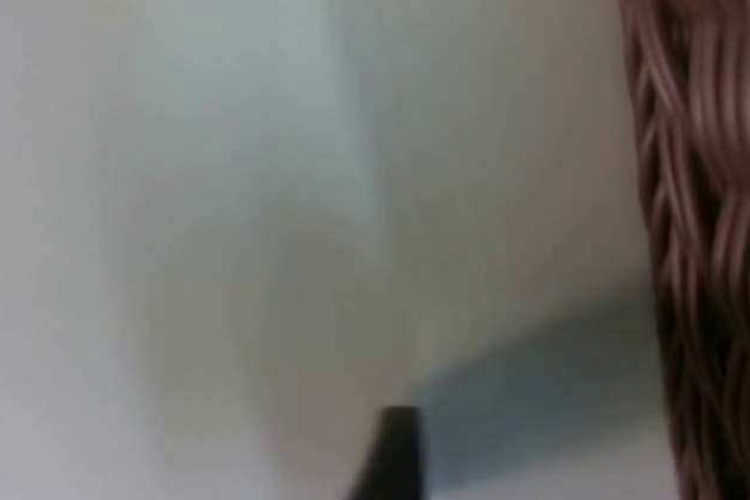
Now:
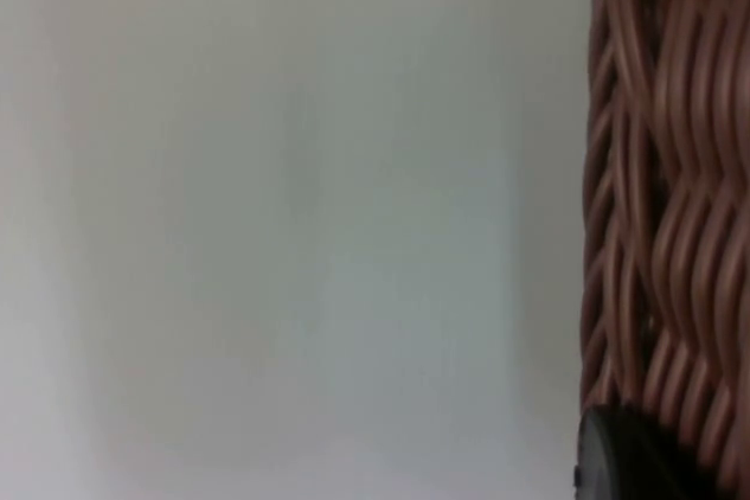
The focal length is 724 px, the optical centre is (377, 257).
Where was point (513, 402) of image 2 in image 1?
out of view
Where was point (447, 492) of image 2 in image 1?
out of view
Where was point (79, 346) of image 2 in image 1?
out of view
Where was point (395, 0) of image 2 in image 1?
out of view
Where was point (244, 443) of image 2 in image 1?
out of view
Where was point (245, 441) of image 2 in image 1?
out of view
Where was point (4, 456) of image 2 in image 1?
out of view
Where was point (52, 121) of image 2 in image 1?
out of view
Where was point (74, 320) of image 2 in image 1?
out of view
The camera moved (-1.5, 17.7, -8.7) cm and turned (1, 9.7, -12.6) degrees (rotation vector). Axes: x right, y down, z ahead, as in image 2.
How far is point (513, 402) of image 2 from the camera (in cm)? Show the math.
In image 1: out of view, so can't triangulate
Estimated depth ≈ 27.6 cm
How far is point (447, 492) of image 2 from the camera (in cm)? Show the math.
In image 1: out of view, so can't triangulate
Estimated depth ≈ 27.3 cm
